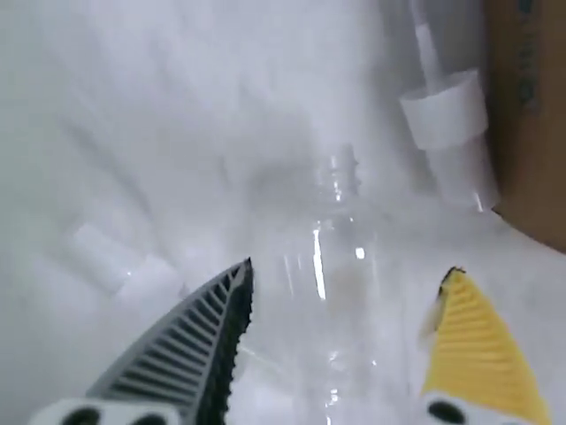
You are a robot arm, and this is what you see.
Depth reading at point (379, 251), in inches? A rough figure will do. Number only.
6

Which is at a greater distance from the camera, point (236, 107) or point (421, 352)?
point (421, 352)

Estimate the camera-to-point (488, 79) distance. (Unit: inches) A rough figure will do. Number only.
5

